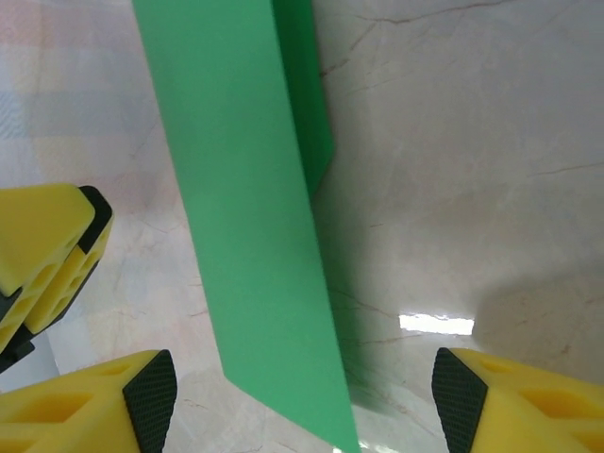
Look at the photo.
In the gripper's forward direction, the gap from the tips to the green paper at (212, 49) measures 7.2 centimeters.
To center the green paper at (212, 49) on the tool axis, the gripper moves 3.1 centimeters left and 7.2 centimeters up.
